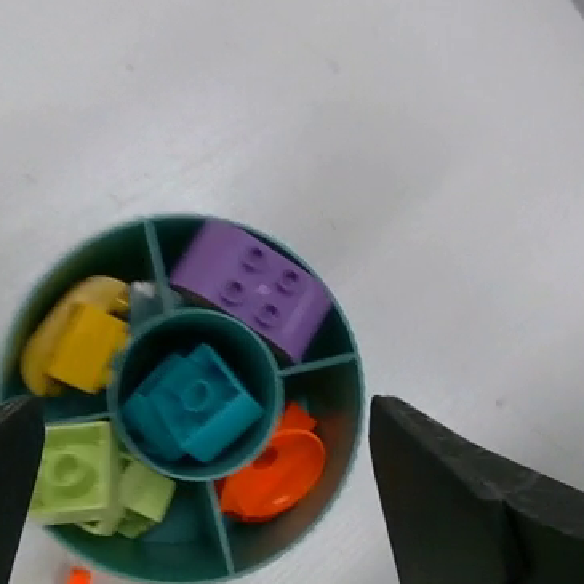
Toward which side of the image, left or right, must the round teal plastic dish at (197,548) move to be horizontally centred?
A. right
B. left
A
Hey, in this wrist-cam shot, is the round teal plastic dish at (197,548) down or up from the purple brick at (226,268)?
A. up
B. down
B
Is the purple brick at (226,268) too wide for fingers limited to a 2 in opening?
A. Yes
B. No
B
